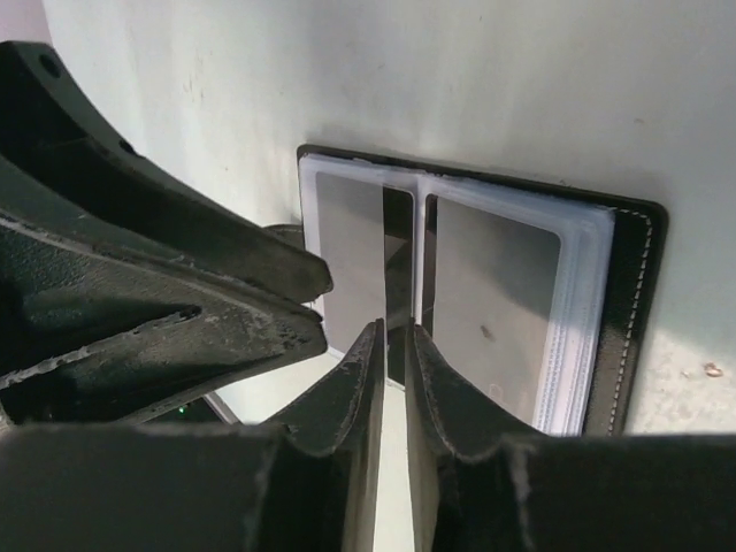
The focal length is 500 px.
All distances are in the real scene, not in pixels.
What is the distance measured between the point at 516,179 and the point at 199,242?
106 millimetres

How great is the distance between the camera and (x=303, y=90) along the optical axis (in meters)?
0.22

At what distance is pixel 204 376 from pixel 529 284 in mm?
101

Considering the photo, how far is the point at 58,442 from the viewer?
34 millimetres

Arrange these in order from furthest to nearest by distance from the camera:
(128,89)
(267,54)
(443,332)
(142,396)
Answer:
(128,89), (267,54), (443,332), (142,396)

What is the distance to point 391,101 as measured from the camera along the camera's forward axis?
0.597 feet

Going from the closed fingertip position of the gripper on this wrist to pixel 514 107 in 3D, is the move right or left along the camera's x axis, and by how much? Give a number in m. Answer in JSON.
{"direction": "right", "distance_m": 0.036}

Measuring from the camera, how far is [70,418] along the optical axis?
14.2 centimetres

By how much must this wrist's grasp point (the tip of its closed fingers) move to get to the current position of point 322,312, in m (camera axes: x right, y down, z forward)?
(-0.030, 0.001, 0.099)

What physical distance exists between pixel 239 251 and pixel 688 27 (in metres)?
0.14

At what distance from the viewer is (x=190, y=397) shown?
5.60 inches

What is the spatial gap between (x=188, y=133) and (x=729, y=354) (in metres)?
0.31

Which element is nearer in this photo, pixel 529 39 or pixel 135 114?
pixel 529 39

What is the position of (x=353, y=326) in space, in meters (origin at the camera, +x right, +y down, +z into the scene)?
(-0.006, 0.023, 0.231)

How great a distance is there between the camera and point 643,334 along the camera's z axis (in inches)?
5.30

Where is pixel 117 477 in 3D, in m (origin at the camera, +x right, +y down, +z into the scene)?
(-0.016, 0.013, 0.032)

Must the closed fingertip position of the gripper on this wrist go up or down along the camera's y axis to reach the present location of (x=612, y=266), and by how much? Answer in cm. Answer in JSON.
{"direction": "up", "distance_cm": 2.0}

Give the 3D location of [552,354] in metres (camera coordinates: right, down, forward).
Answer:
(0.059, 0.025, 0.154)

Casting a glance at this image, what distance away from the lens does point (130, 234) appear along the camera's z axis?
13.0 centimetres

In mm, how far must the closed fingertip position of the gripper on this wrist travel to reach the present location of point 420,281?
44

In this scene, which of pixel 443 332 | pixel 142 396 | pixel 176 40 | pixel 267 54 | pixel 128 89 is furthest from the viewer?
pixel 128 89

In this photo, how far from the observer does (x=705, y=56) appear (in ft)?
0.35

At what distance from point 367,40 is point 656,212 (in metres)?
0.12

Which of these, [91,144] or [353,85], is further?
[353,85]

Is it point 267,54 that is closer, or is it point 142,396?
point 142,396

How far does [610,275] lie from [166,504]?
133mm

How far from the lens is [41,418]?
13.6cm
